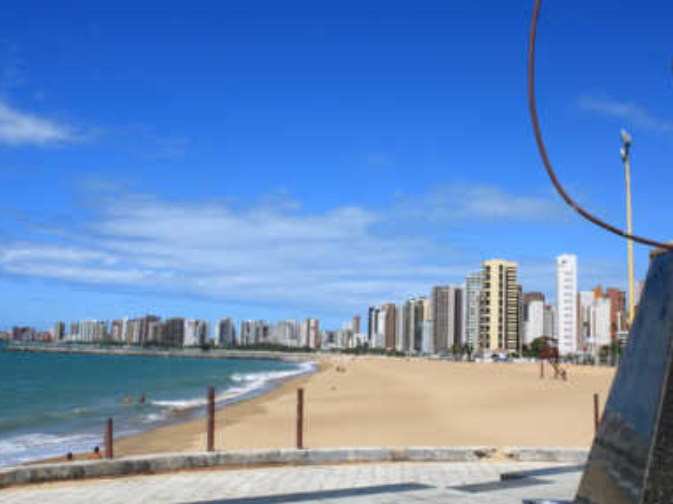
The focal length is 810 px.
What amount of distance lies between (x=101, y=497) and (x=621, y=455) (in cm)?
708

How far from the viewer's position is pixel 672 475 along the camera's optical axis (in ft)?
16.8

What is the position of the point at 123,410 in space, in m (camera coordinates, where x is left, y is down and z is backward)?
(11.34, 8.43, -45.52)

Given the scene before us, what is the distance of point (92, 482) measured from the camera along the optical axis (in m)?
11.9

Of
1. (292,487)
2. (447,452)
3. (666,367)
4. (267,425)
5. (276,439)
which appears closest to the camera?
(666,367)

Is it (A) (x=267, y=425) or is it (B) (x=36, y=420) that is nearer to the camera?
(A) (x=267, y=425)

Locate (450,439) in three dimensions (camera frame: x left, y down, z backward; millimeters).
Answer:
(-3561, 5784, -25451)

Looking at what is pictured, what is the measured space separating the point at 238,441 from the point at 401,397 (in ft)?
74.3

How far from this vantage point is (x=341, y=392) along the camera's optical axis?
2199 inches

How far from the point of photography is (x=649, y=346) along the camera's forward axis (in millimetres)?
5987

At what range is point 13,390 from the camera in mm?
61353

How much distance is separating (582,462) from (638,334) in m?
7.45

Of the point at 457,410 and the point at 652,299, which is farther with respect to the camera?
the point at 457,410

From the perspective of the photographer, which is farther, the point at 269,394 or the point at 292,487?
the point at 269,394

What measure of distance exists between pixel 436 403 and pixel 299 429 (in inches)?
1128

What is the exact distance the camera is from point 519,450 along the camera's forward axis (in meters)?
14.2

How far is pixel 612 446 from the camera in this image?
6159 mm

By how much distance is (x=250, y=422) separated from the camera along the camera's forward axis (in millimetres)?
34537

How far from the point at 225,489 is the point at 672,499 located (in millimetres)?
6883

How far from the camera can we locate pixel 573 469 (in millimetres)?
11076

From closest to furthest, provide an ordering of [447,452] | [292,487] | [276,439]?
1. [292,487]
2. [447,452]
3. [276,439]

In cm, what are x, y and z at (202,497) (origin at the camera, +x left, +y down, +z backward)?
(159, 295, -1022)

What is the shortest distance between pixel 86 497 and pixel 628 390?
7217 mm
